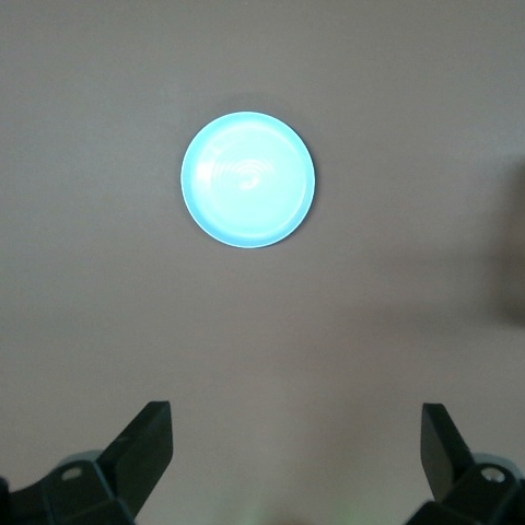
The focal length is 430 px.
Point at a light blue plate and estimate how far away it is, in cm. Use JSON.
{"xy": [247, 170], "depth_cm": 59.7}
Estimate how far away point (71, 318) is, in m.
0.63
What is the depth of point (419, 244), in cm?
61.8
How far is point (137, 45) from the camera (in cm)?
57.4
